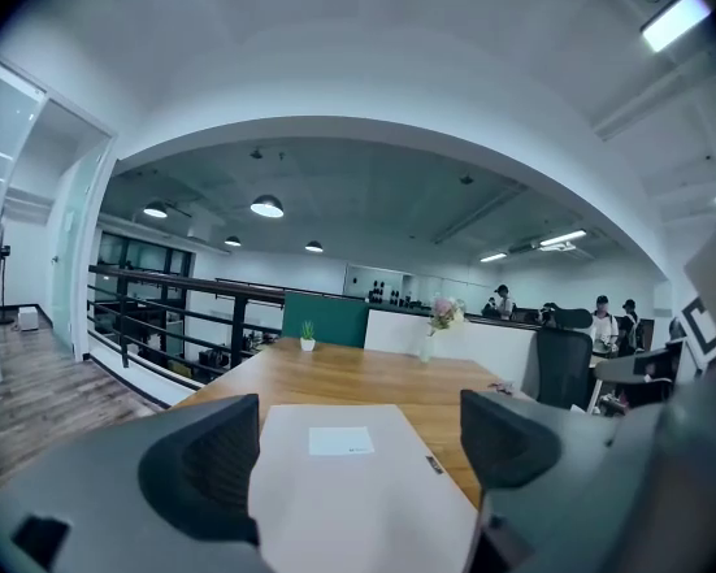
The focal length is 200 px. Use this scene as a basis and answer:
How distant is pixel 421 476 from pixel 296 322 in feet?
2.967

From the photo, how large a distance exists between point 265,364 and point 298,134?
4.997 ft

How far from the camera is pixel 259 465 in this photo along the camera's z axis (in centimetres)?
16.2

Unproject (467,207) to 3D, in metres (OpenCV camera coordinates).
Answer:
(2.438, -1.822, 3.936)

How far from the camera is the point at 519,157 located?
104.0 centimetres

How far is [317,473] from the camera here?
16.6cm

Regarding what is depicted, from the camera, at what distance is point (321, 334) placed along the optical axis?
38.11 inches

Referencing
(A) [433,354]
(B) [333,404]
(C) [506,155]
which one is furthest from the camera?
(C) [506,155]

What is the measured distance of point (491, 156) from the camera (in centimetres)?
109.1

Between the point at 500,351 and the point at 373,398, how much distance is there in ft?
2.943

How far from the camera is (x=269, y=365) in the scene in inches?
22.67

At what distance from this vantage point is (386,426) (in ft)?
0.885

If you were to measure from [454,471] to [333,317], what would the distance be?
2.673 feet

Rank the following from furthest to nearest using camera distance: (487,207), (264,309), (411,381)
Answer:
(264,309)
(487,207)
(411,381)

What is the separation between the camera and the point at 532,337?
36.43 inches

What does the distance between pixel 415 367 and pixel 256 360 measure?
1.999ft

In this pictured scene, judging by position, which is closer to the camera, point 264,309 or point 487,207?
point 487,207

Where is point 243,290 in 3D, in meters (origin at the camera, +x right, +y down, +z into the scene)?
(-0.671, 0.016, 1.059)

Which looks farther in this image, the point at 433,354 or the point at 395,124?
the point at 395,124

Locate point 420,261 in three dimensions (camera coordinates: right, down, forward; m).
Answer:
(1.855, -0.752, 5.674)

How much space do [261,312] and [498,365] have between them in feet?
19.704

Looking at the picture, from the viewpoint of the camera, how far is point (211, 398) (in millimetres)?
339

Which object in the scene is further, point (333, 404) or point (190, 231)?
point (190, 231)
